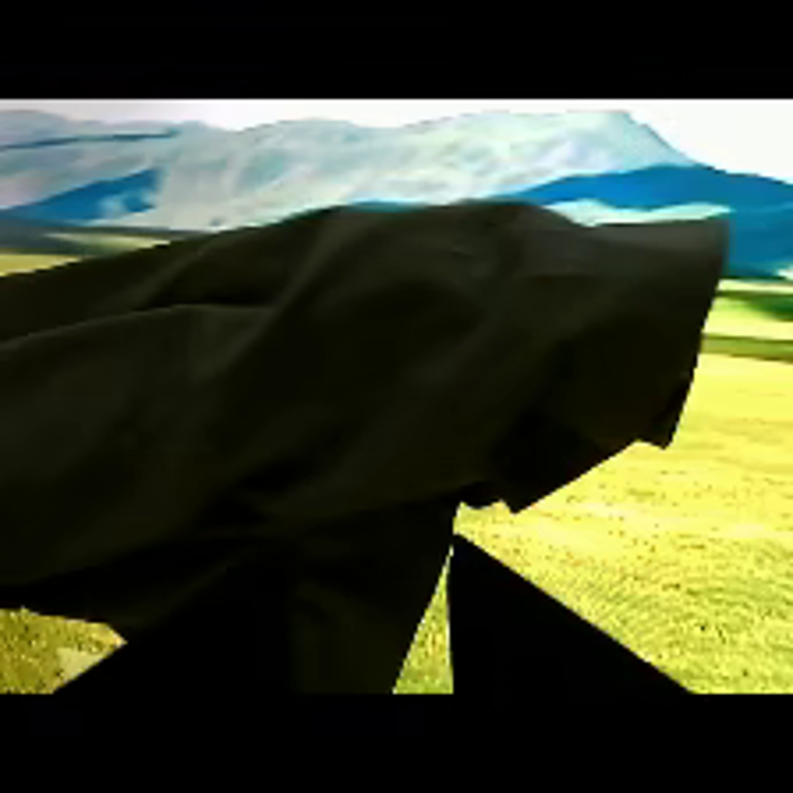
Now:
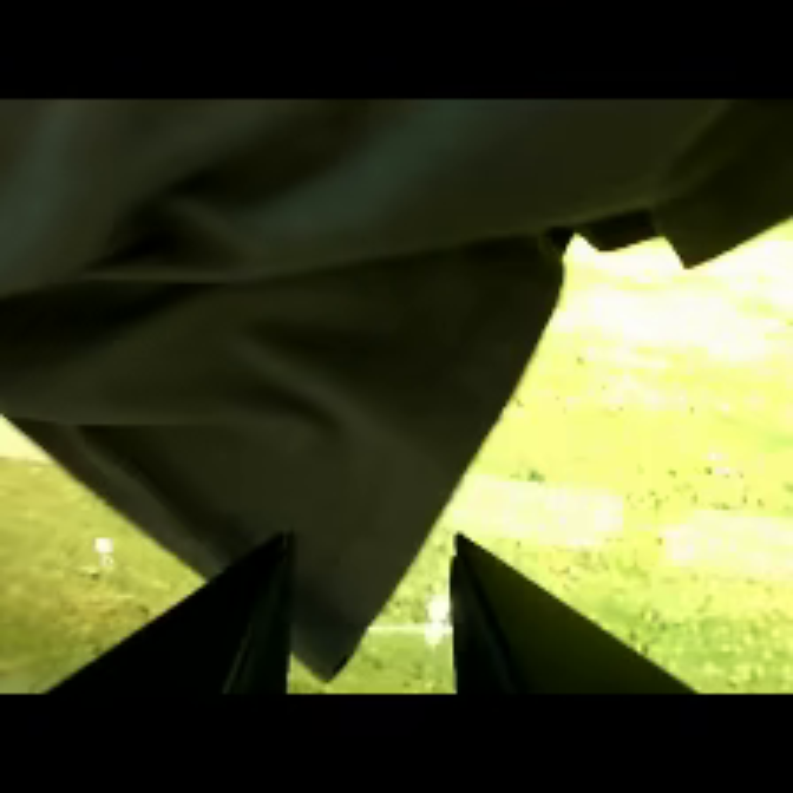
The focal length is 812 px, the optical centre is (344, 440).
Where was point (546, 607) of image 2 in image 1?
on the gripper
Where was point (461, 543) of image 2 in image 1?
on the gripper
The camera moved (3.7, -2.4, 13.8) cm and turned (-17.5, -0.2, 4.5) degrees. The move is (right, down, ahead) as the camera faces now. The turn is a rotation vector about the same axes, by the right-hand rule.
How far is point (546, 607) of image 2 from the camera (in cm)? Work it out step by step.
In image 1: it moves with the camera, so can't triangulate
Estimated depth ≈ 12.9 cm
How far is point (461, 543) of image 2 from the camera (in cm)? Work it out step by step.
In image 1: it moves with the camera, so can't triangulate
Estimated depth ≈ 16.1 cm
